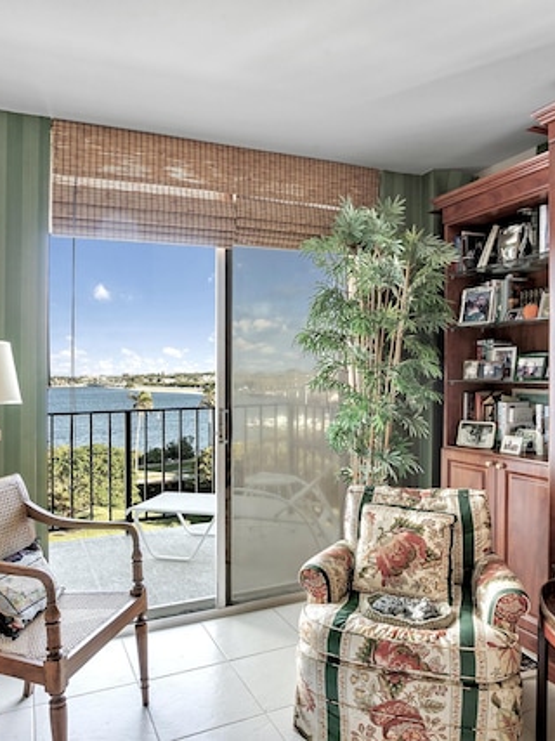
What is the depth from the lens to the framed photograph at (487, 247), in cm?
307.6
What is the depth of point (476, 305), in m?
3.115
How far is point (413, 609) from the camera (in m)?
1.986
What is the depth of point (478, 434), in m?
3.117
